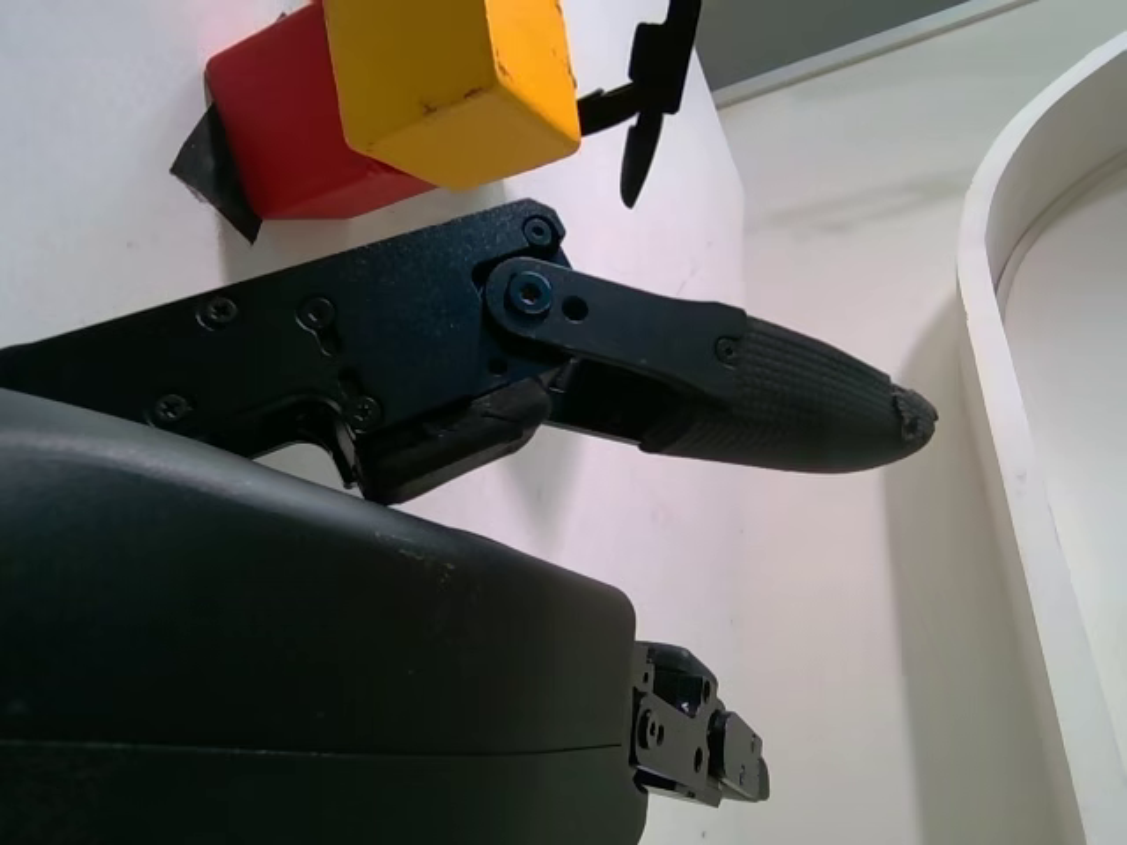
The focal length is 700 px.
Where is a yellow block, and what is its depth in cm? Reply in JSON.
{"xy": [455, 88], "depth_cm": 16.3}
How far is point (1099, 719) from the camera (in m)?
0.477
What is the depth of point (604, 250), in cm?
43.9
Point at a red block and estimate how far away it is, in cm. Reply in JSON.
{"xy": [272, 83], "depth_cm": 19.0}
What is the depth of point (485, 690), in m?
0.072
